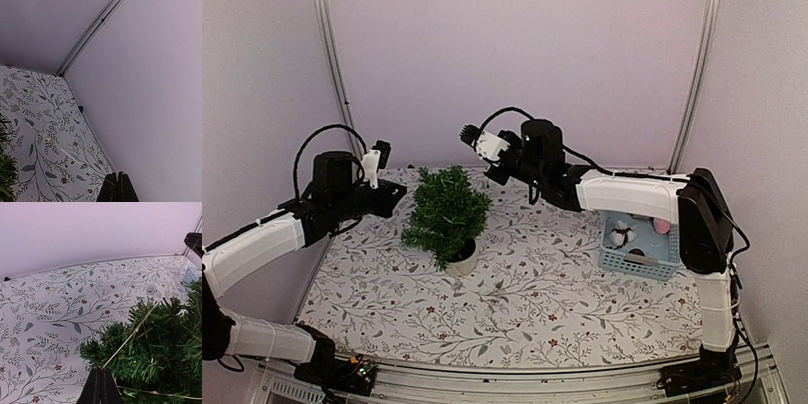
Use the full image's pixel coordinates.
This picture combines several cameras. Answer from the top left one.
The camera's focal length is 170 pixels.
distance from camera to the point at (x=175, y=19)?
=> It's roughly 16.3 inches from the lens.
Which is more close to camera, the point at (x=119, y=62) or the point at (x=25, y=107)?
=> Pretty sure it's the point at (x=25, y=107).
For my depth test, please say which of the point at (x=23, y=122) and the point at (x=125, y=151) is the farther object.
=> The point at (x=125, y=151) is further.
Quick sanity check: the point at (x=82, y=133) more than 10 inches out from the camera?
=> Yes
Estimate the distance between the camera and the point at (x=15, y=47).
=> I'd say 20.6 inches.
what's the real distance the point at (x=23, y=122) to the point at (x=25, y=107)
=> roughly 2.1 inches
